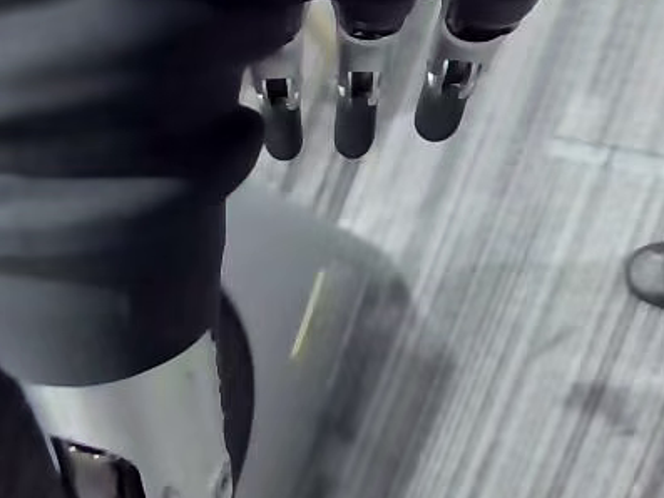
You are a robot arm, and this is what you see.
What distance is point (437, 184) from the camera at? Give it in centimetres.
63.8
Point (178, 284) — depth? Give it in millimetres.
59
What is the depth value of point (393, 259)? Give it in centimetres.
64.2
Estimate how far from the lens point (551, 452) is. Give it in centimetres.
53.0
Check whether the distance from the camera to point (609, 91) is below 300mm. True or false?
False.
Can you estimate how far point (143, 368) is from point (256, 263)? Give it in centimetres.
34.3
